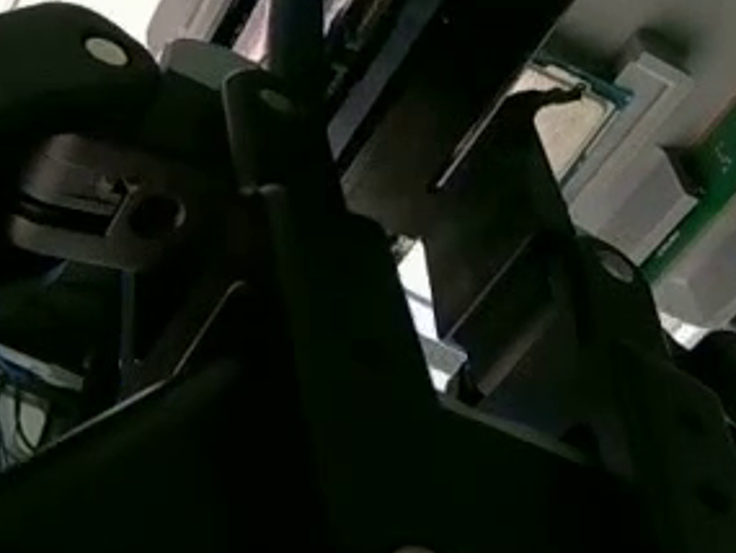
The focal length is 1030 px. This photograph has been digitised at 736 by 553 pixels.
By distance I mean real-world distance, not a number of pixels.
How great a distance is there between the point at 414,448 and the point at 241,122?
44 mm

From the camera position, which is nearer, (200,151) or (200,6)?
(200,151)

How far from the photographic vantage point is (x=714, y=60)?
28.4 cm

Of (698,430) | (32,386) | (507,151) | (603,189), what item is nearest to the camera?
(698,430)

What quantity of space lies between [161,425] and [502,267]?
0.195ft

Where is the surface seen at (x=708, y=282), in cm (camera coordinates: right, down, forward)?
(10.3, 0.1, 31.7)

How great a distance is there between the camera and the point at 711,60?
0.932 ft

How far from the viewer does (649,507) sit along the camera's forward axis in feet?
0.281

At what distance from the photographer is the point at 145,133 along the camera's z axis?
10.7cm

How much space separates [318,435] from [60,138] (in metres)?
0.045

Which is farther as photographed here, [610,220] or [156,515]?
[610,220]

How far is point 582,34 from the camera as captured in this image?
0.278 meters

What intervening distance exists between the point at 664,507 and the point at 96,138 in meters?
0.062

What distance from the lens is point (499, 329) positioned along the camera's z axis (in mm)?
124

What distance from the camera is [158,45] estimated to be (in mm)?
281

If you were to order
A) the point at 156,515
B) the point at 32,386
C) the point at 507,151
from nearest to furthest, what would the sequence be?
the point at 156,515
the point at 507,151
the point at 32,386

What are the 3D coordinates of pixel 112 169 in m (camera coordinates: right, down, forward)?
(-0.026, -0.011, 0.104)

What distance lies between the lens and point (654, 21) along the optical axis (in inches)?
10.89

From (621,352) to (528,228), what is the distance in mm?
26

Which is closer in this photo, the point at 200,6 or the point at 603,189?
the point at 200,6

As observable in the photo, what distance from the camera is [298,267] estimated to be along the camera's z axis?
8.8cm

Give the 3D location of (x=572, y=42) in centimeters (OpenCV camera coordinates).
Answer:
(5.6, -6.4, 28.0)
